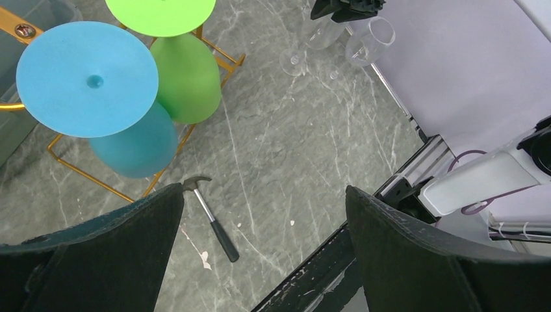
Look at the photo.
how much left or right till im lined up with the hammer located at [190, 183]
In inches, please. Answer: Roughly 5.7 in to the left for the hammer located at [190, 183].
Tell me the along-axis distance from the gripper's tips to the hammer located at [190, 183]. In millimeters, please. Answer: It's 193 mm.
